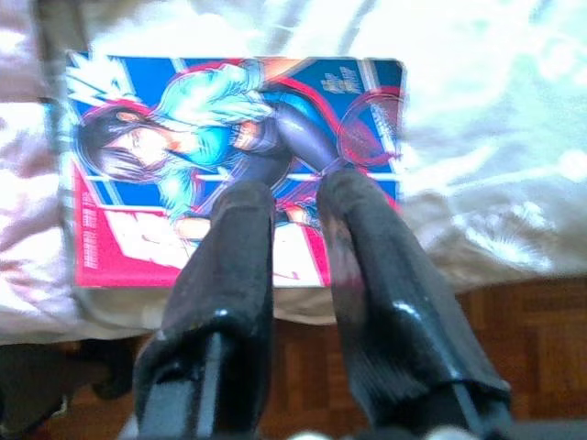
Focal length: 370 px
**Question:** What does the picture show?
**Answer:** Two black gripper fingers reach over a colorful book or box with an anime-style character on it, lying on a pale, shiny cloth.

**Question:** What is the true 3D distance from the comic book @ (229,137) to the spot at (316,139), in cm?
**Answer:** Straight line: 5.7 centimeters.

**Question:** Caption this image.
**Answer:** Gripper above anime-style cover art

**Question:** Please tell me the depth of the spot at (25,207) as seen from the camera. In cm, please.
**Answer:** Roughly 22.7 centimeters.

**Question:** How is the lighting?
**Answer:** Bright, with overexposed areas

